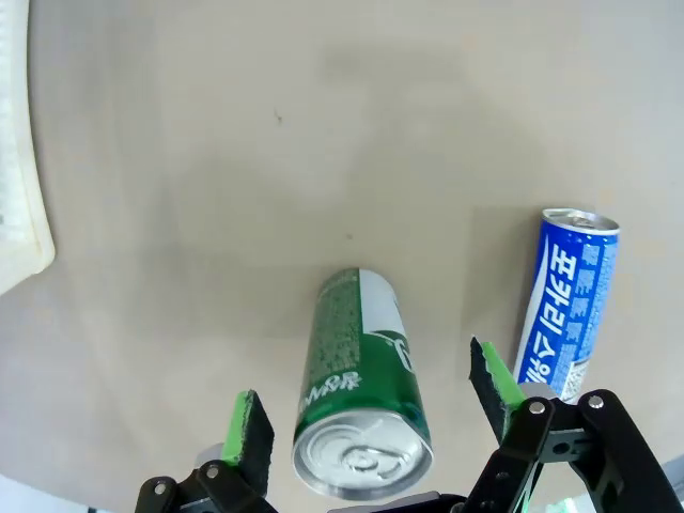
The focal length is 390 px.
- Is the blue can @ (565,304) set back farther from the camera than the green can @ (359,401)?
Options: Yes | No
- Yes
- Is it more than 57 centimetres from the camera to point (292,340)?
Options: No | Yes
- No
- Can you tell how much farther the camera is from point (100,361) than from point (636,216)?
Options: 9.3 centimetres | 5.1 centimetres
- 5.1 centimetres
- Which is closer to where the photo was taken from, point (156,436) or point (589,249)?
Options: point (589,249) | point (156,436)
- point (589,249)
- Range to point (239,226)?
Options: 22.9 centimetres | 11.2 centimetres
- 22.9 centimetres
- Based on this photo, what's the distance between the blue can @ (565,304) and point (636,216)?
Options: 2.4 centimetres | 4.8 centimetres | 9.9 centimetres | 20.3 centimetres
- 9.9 centimetres
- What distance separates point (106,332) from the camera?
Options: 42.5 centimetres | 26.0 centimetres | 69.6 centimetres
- 26.0 centimetres
